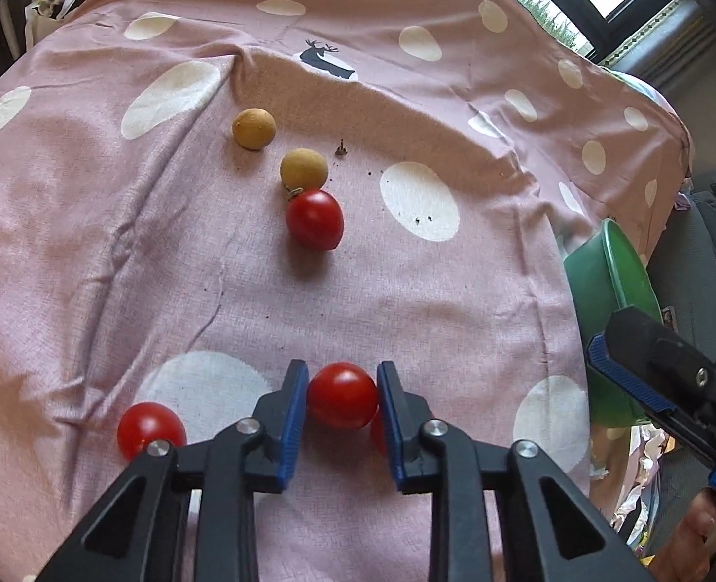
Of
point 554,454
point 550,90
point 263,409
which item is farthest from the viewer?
point 550,90

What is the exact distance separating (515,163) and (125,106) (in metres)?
0.312

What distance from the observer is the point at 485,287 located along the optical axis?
7.66 inches

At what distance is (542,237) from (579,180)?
0.356 meters

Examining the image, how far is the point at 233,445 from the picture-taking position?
67mm

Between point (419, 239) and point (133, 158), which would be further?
point (419, 239)

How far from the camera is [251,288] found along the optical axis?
0.130 m

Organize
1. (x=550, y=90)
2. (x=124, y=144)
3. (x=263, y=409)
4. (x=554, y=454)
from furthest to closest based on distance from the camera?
(x=550, y=90)
(x=554, y=454)
(x=124, y=144)
(x=263, y=409)

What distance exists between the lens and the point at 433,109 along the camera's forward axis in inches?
10.49

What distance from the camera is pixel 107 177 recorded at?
0.102m

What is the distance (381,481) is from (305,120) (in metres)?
0.215

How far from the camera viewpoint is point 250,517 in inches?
2.00

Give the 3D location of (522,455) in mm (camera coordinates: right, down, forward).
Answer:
(44, 44, 63)

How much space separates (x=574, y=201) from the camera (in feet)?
1.213

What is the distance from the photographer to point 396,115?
194 mm

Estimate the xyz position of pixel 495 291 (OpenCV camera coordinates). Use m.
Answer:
(0.096, 0.000, 0.196)

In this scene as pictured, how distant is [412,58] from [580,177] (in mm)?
366

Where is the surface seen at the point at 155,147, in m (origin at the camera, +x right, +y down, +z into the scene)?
(-0.089, -0.064, 0.101)

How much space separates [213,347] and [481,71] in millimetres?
488

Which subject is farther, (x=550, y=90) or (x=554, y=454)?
(x=550, y=90)

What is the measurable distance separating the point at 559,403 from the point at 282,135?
252 mm

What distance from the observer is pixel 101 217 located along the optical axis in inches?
3.30
